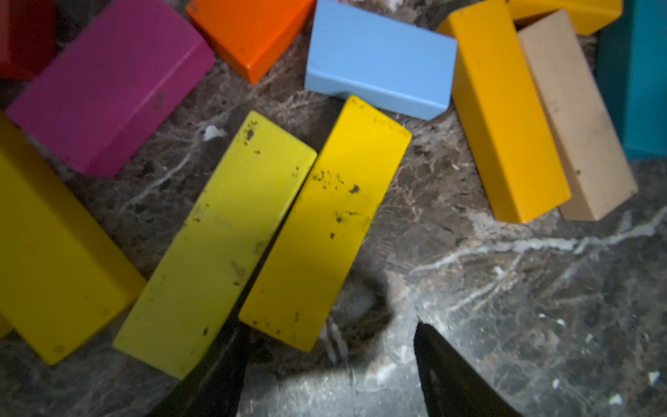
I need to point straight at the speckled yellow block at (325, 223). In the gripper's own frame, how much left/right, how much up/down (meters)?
left 0.001 m, up 0.041 m
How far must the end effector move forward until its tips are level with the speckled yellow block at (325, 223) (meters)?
~0.014 m
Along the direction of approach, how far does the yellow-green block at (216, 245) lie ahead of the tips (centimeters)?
~0.6 cm
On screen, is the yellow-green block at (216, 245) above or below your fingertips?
above
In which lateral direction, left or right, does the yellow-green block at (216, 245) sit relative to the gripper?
left
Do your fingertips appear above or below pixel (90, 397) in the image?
above
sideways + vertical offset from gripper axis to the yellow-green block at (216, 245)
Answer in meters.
left 0.040 m, up 0.037 m
